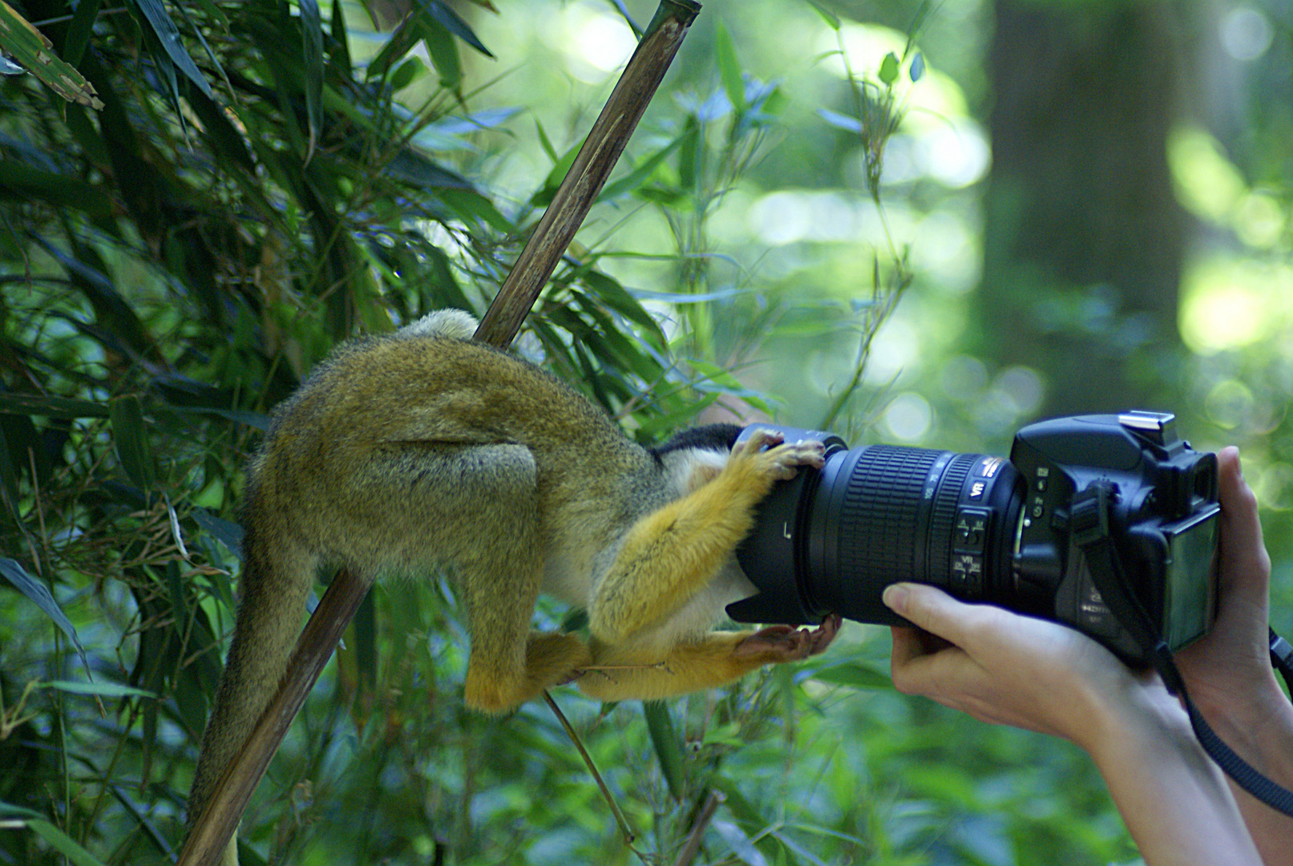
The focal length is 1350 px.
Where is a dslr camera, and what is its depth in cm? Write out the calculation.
Pixel: (999, 528)
Edges: (742, 543), (1216, 524)
Apparent span = sqrt((1216 - 742)^2 + (543 - 524)^2) = 474 px
Actual span ≈ 22.3 cm
Depth = focal length * actual span / apparent span = 1350 * 22.3 / 474 = 63.5 cm
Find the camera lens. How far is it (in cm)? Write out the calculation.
Pixel: (887, 532)
Edges: (742, 561), (1022, 502)
Apparent span = sqrt((1022 - 742)^2 + (561 - 502)^2) = 286 px
Actual span ≈ 14.0 cm
Depth = focal length * actual span / apparent span = 1350 * 14.0 / 286 = 66.1 cm
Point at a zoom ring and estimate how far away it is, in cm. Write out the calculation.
Pixel: (883, 513)
Edges: (868, 583), (899, 447)
Apparent span = sqrt((899 - 868)^2 + (583 - 447)^2) = 139 px
Actual span ≈ 6.8 cm
Depth = focal length * actual span / apparent span = 1350 * 6.8 / 139 = 66.0 cm
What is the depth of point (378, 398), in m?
0.715
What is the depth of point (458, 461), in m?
0.705
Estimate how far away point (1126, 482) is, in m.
0.603
